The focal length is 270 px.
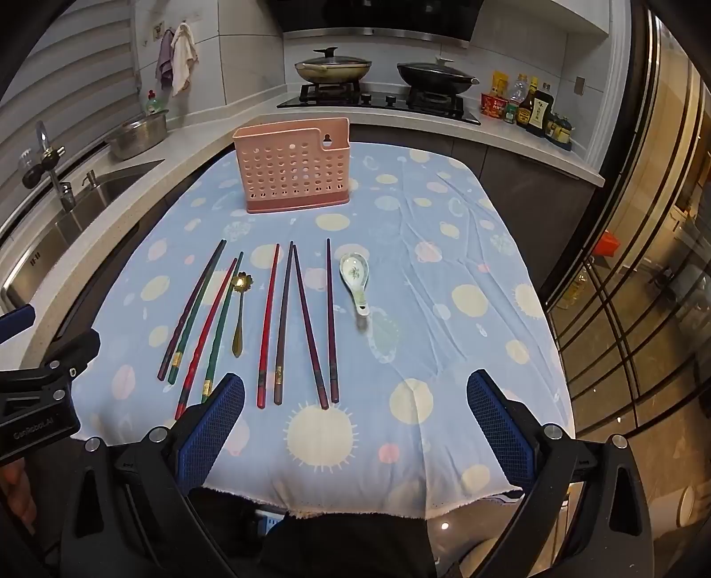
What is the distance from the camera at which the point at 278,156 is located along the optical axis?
1.229ft

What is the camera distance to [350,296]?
334 millimetres

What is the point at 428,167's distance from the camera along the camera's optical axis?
23.16 inches

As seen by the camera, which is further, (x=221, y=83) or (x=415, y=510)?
(x=221, y=83)

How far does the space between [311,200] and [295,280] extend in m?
0.18

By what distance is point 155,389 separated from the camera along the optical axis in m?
0.24

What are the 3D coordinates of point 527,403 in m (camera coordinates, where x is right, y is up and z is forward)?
(0.188, -0.115, 0.246)

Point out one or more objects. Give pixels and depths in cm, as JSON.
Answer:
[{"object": "white ceramic spoon", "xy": [356, 278], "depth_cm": 35.1}]

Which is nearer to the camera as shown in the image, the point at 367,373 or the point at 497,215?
the point at 367,373

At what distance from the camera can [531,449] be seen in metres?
0.06

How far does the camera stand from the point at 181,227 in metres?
0.42

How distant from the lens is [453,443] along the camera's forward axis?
22.4cm

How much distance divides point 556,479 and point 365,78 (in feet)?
5.04

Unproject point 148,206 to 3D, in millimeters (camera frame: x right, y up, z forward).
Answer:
(-440, 195, 433)

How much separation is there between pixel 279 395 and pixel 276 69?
1470mm

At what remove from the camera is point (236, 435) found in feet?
0.72

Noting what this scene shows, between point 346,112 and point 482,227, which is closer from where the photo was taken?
point 482,227

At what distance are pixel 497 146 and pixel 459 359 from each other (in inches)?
31.57
